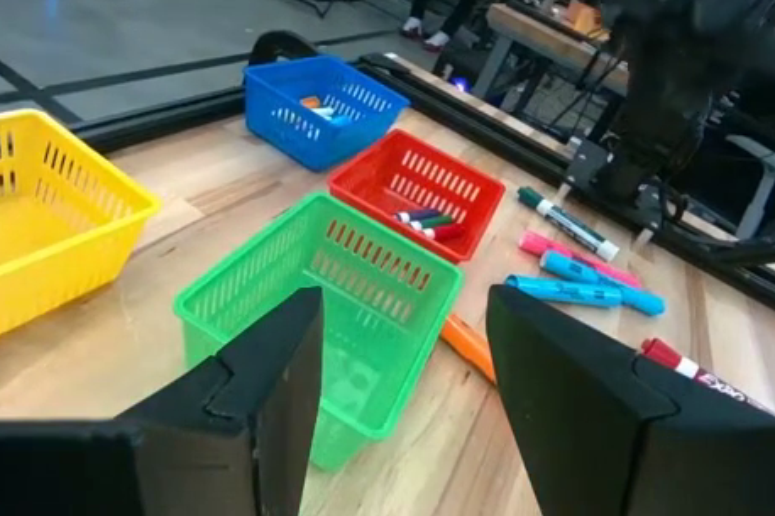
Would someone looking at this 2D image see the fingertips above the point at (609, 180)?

No.

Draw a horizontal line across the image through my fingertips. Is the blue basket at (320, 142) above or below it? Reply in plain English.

In the image, the blue basket at (320, 142) is above the fingertips.

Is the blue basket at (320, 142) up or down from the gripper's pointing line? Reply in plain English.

In the gripper's frame, pointing straight at the blue basket at (320, 142) requires the gripper to move down.

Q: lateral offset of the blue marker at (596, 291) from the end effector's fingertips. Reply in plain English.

To line the gripper up with the blue marker at (596, 291), it needs to move 19.4cm to the right.

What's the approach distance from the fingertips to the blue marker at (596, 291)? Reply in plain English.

Moving straight along its axis, the tool tip reaches the level of the blue marker at (596, 291) after 33.0cm.

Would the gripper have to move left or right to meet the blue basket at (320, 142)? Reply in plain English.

To grasp the blue basket, the jaws have to slide left.

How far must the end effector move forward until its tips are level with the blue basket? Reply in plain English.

The forward offset of the blue basket from the gripper's fingertips along the approach axis is 37.9cm.

